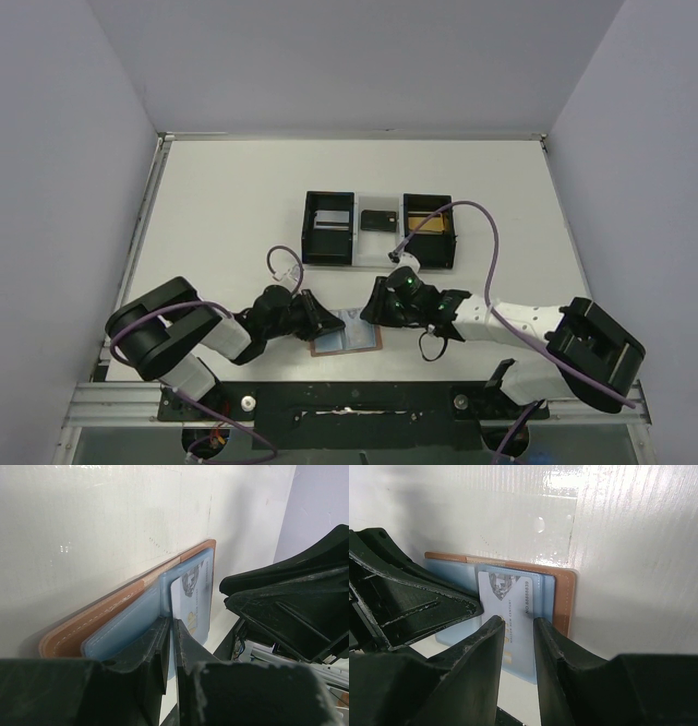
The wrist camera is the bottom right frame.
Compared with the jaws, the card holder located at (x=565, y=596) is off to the right.
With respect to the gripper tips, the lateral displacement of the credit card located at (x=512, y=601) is 0.2 inches to the left.
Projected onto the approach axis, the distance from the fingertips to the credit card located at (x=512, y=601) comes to 1.0 inches.
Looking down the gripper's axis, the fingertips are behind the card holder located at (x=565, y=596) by 0.6 inches.
